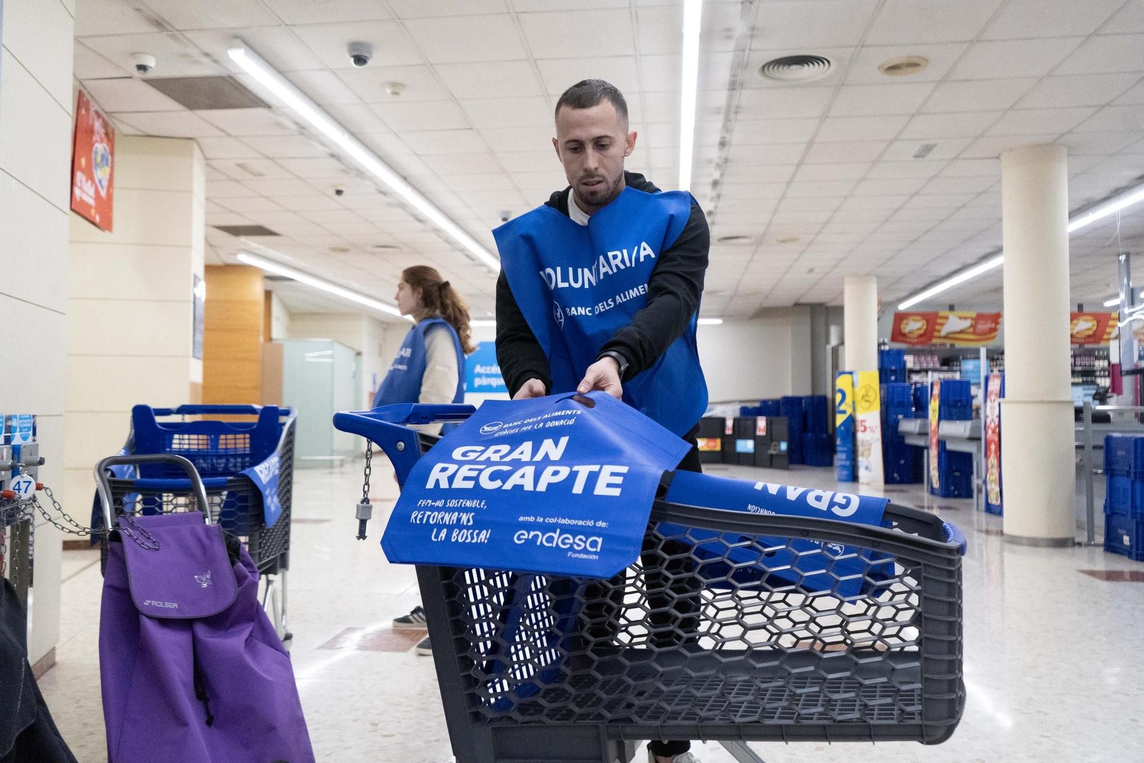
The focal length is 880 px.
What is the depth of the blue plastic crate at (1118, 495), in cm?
579.3
